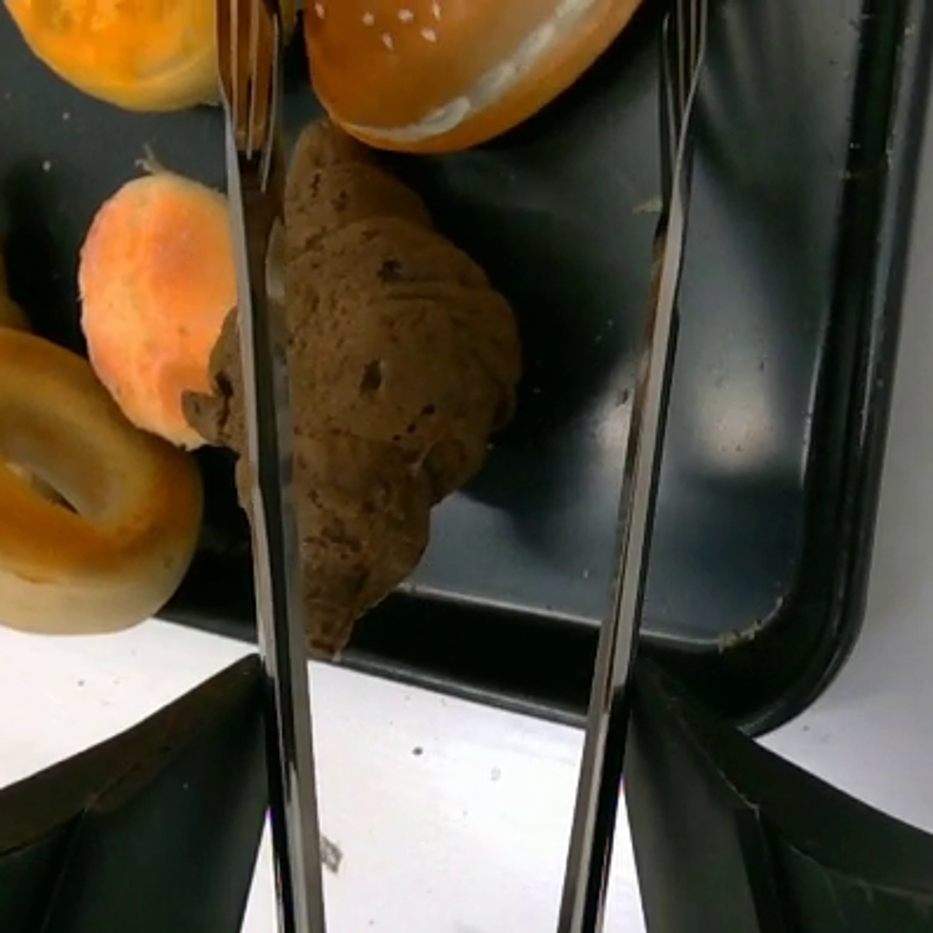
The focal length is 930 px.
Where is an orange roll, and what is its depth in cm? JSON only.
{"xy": [158, 271], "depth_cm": 22.4}
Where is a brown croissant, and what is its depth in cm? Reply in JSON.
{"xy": [381, 377], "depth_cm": 18.0}
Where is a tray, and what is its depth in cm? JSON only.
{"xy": [769, 353], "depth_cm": 19.0}
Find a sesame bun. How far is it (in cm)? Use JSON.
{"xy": [452, 59], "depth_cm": 17.3}
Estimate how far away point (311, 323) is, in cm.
19.0
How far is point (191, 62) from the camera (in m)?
0.216
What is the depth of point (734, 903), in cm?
7.9
